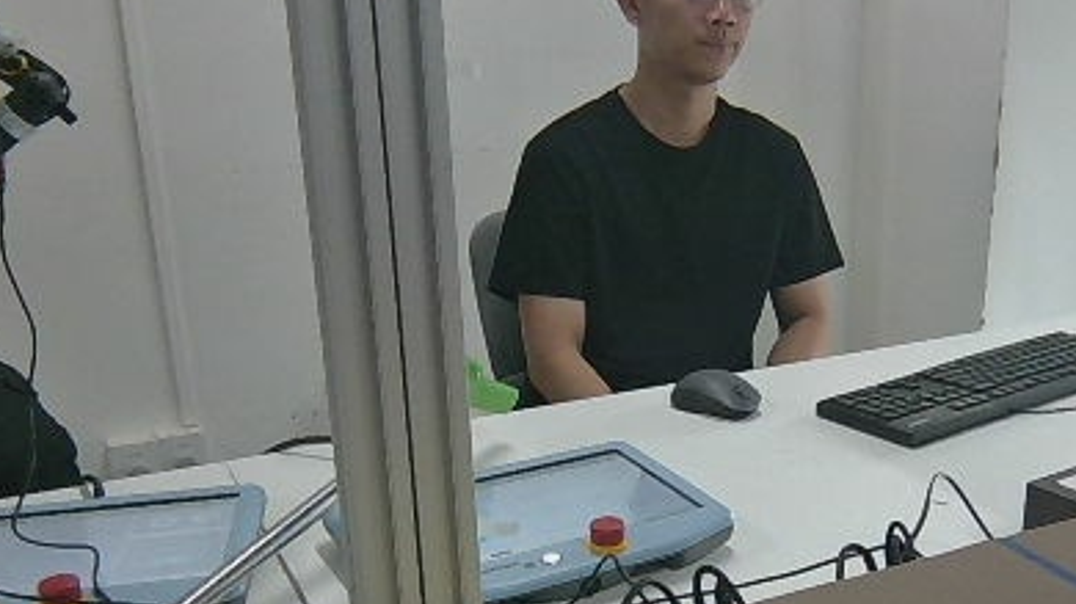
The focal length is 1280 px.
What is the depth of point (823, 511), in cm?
116.1
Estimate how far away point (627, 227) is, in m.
1.78
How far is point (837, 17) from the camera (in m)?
2.62
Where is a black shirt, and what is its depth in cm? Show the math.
Pixel: (674, 241)
Endpoints: (543, 131), (761, 309)
Size in the image = sqrt((761 - 543)^2 + (309 - 131)^2) = 281 px
Actual size: about 40.3 cm
Distance from the camera = focal length * actual size / size in the image = 1280 * 40.3 / 281 = 183.6 cm
